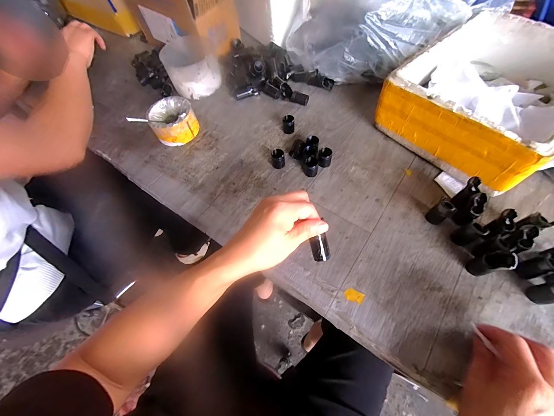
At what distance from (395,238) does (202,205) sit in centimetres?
31.1

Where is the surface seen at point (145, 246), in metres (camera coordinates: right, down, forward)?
(-0.389, 0.113, 0.710)

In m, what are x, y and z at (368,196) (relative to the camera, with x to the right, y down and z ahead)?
(0.149, -0.018, 0.390)

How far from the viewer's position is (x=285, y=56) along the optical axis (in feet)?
1.792

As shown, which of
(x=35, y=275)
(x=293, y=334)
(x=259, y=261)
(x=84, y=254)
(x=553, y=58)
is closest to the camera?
(x=259, y=261)

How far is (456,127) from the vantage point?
0.332 metres

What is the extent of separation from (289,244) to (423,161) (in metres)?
0.302

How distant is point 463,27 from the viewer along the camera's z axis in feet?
1.487

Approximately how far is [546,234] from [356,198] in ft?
0.860

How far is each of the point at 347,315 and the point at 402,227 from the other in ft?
0.509

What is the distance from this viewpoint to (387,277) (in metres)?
0.329

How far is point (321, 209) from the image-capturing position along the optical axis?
0.388 metres

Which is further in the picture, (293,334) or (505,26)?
(293,334)

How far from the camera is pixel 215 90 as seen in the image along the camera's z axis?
548 millimetres

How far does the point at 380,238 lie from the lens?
0.356m

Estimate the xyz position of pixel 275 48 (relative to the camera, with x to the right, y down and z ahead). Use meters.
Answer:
(-0.002, -0.357, 0.538)

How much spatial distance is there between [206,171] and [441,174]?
1.330ft

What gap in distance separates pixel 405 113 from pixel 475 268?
24.6cm

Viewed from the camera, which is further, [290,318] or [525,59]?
[290,318]

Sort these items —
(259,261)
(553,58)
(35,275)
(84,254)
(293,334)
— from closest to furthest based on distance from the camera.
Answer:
(259,261), (553,58), (35,275), (84,254), (293,334)

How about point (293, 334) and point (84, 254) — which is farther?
point (293, 334)

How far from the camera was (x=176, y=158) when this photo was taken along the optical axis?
0.467 metres

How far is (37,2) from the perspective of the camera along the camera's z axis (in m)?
0.637
